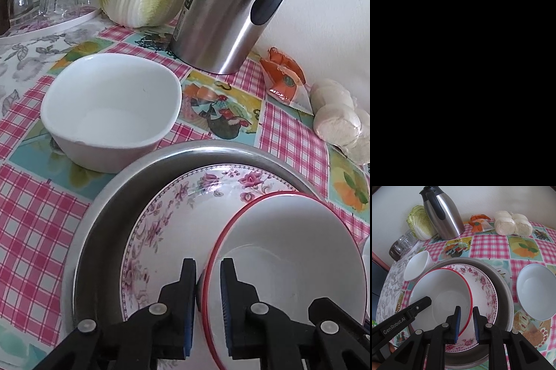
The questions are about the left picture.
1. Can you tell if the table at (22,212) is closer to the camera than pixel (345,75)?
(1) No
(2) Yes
2
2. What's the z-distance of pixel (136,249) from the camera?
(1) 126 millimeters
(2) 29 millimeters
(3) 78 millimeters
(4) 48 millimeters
1
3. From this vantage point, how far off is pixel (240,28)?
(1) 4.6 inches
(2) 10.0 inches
2
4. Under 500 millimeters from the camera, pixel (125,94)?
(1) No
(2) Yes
2
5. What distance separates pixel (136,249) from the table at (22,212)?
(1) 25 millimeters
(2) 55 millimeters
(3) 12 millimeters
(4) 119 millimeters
4
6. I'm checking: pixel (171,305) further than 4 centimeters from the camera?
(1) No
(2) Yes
2
